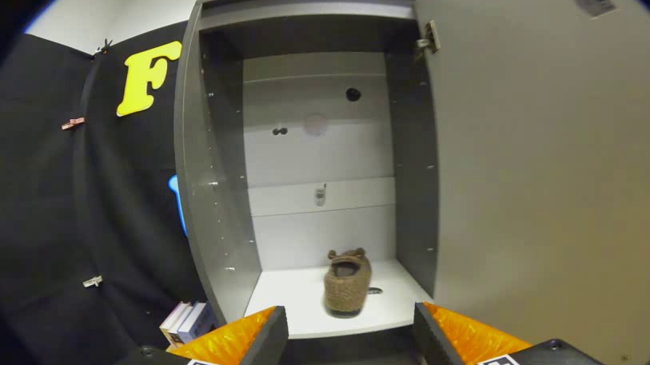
(1) Does the grey shoe cabinet @ [217, 165] appear closer to the camera than the hinge @ [427, 41] in this picture?
Options: Yes | No
Solution: No
(2) Does the point at [512, 122] appear closer to the camera than the brown fuzzy shoe @ [347, 282] in this picture?
Options: Yes | No
Solution: Yes
(3) Does the white bottom shelf @ [290, 299] appear closer to the camera than the point at [481, 223] in this picture?
Options: Yes | No
Solution: No
(4) Does the point at [162, 43] appear closer to the camera than the point at [412, 13] in this picture?
Options: Yes | No
Solution: No
(5) Does the point at [423, 220] appear closer to the camera than the point at [402, 323] in this picture?
Options: Yes | No
Solution: No
(6) How far from the camera would you say the point at [217, 29] is?
Options: 231 millimeters | 504 millimeters | 341 millimeters | 746 millimeters
Solution: 341 millimeters
